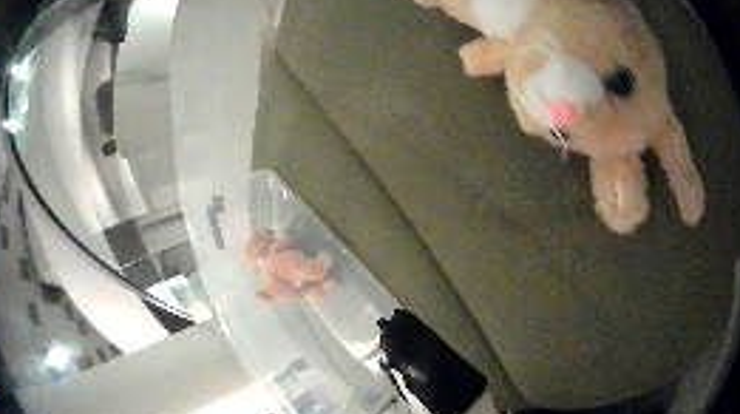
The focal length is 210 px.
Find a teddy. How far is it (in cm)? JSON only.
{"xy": [287, 273], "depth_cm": 22.5}
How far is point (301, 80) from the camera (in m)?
0.270
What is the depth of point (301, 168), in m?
0.339
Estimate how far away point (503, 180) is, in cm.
13.6
